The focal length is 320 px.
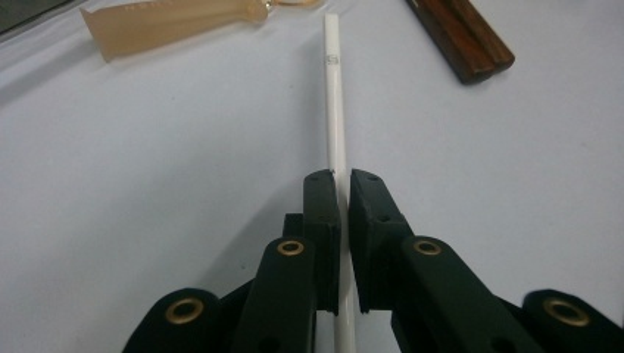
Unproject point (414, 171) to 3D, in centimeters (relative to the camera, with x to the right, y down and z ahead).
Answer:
(4.6, -0.2, 14.5)

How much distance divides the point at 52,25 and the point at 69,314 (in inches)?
5.21

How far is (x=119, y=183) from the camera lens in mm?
123

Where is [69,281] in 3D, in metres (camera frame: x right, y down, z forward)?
(-0.081, 0.035, 0.106)

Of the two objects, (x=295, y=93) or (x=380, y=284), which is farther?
(x=295, y=93)

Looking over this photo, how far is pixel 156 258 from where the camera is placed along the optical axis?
113 mm

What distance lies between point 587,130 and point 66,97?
0.847 feet

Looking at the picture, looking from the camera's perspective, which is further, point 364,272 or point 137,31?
point 137,31

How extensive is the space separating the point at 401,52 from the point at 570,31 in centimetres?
13.0

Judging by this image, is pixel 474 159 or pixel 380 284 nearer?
pixel 380 284

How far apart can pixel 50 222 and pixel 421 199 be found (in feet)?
0.47

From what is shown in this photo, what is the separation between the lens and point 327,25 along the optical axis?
15.6cm

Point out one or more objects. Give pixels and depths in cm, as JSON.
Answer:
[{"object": "chopstick", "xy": [334, 111], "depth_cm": 13.0}]

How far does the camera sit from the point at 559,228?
143 millimetres

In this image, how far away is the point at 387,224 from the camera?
0.07 meters

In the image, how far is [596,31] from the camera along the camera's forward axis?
0.21 meters

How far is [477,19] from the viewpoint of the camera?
7.05 inches

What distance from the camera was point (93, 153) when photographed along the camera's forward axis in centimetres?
12.6
